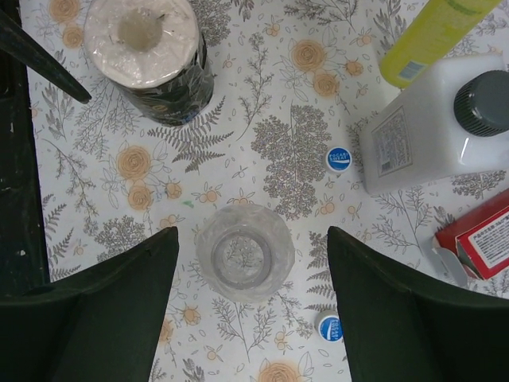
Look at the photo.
1. Looking at the front of a transparency of this image, is the blue-topped bottle cap seen at 338,159 on the left or right of the slim yellow bottle seen at 444,20?
left
2. A horizontal line sweeps up the photo from the bottom edge. Which of the slim yellow bottle seen at 444,20 or the white bottle seen at 444,127 does it touch first?
the white bottle
3. If you sort the blue-topped bottle cap seen at 338,159 and the slim yellow bottle seen at 444,20 by x ascending, which is at index 0, the slim yellow bottle seen at 444,20 or the blue-topped bottle cap seen at 338,159?
the blue-topped bottle cap
4. In a depth map where nearer surfaces are rendered brighter, which of the blue-topped bottle cap seen at 338,159 or the white bottle seen at 444,127 would appear brighter?
the white bottle
5. Leaving out the nearer of the blue-topped bottle cap seen at 338,159 and the white bottle seen at 444,127 to the camera, is the blue-topped bottle cap seen at 338,159 the one left?
yes
